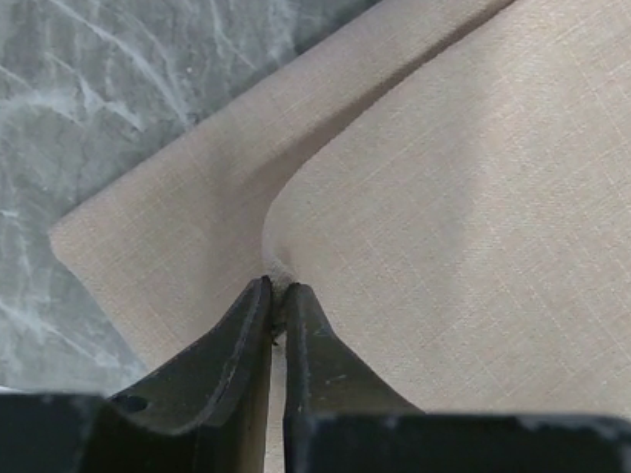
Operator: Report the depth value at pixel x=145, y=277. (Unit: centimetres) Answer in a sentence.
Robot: The distance from the camera to pixel x=145, y=277 is 17.5 centimetres.
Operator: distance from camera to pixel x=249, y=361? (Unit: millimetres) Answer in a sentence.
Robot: The range from the camera to pixel x=249, y=361 is 103 millimetres.
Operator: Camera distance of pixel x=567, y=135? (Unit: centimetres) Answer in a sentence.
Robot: In camera coordinates, pixel x=567, y=135 has a depth of 17.5 centimetres.
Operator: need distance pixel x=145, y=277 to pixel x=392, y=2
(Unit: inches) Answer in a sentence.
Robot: Pixel x=392, y=2 lies at a distance from pixel x=145, y=277 of about 4.2 inches.
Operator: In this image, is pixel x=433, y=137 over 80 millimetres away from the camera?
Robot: yes
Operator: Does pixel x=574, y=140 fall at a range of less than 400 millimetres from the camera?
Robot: yes
